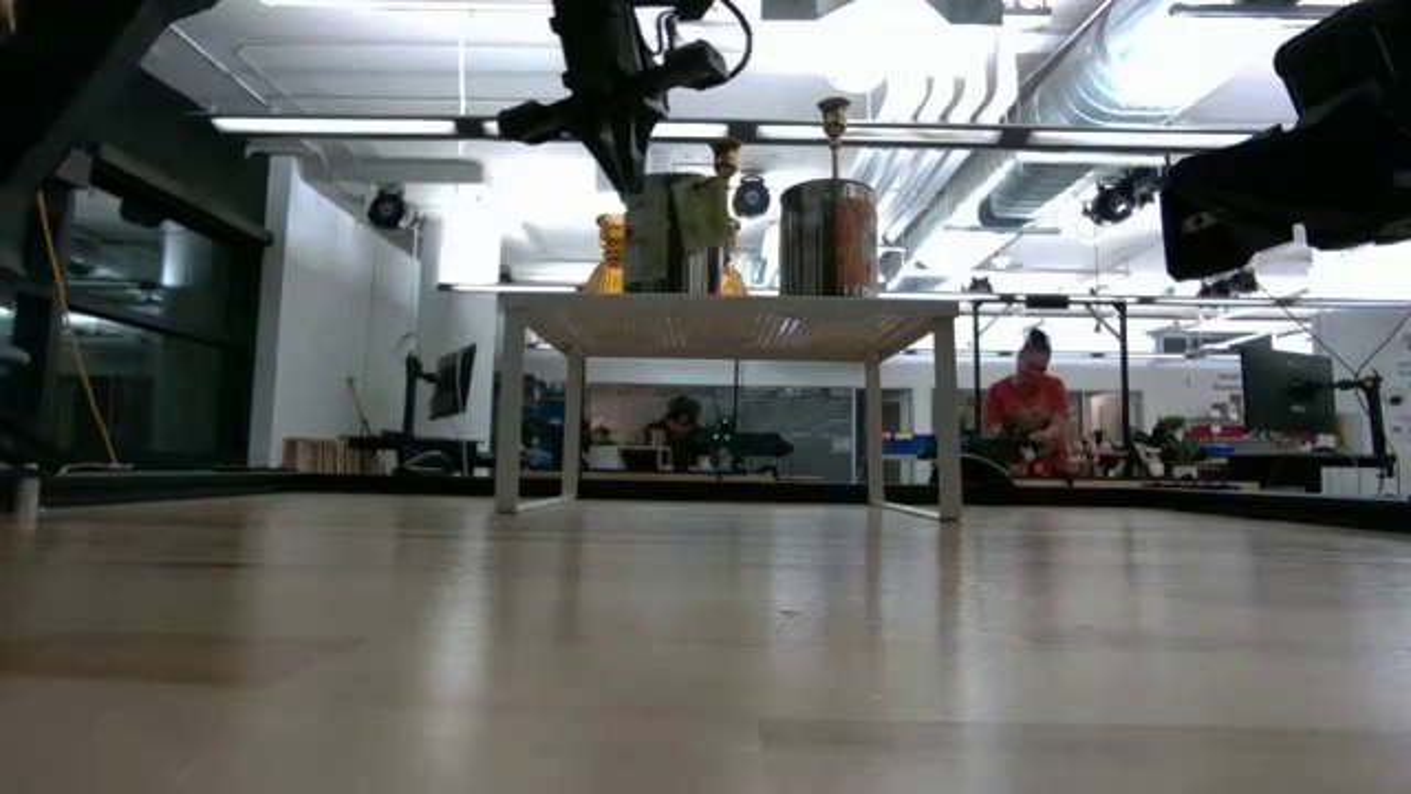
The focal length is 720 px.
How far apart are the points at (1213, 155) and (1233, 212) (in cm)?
3.3
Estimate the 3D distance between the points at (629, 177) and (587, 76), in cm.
7.8
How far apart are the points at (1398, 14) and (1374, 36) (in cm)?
1.1
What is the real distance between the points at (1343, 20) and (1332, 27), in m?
0.005
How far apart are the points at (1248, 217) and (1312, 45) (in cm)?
10.0
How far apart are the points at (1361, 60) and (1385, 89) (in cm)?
1.8
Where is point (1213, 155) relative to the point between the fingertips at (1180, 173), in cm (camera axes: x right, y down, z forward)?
1.2, -0.6, -0.6
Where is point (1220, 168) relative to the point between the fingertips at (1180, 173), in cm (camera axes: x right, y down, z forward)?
1.4, 0.0, -0.6
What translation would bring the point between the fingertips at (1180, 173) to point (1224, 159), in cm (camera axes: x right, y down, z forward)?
1.6, -0.4, -0.6
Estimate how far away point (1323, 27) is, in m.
0.355
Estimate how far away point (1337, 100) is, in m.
0.323
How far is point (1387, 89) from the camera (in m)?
0.337
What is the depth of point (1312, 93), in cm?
36.7
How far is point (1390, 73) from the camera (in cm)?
33.4
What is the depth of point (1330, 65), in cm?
35.5
